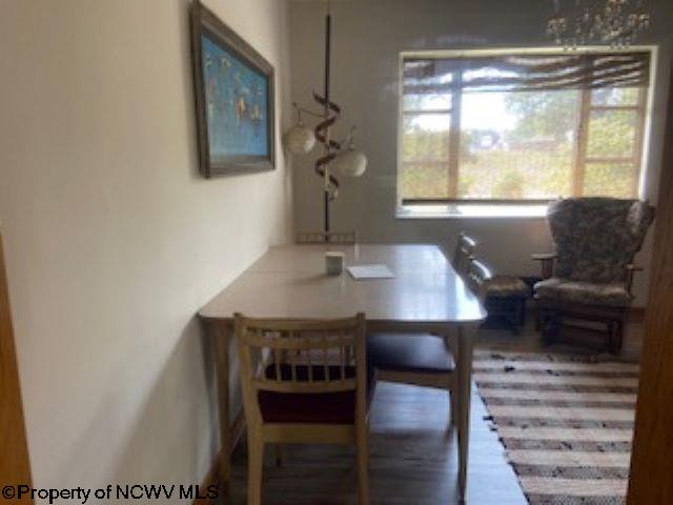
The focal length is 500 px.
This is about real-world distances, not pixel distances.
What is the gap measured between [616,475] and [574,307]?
1.49m

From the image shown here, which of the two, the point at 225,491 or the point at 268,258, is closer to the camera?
the point at 225,491

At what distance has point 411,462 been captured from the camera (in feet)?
7.14

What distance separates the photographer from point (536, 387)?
286cm

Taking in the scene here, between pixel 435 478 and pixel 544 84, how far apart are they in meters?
3.25

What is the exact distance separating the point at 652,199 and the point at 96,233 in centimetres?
407

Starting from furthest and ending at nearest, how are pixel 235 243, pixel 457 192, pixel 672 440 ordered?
pixel 457 192, pixel 235 243, pixel 672 440

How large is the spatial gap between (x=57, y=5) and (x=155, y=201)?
62 cm

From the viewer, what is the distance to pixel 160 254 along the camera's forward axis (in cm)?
159

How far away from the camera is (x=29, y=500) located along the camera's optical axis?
0.79 m

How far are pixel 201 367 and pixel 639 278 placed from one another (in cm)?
365

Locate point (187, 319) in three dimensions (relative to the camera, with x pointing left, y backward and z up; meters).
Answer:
(0.54, -1.81, -0.24)

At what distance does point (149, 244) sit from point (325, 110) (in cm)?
250

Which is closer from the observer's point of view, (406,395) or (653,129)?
(406,395)

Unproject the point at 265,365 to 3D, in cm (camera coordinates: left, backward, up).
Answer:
(32, -221, -50)

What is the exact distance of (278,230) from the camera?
11.5ft

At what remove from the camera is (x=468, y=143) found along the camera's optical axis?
4.16 m

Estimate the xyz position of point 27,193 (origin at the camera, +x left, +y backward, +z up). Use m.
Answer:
(0.60, -0.97, 0.12)

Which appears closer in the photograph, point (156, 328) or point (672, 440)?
point (672, 440)

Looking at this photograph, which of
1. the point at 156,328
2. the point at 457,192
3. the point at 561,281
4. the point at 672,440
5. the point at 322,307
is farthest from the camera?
the point at 457,192

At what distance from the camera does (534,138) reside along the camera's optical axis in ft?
13.5

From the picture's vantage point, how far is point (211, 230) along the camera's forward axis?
210 cm

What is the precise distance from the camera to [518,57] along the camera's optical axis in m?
3.98
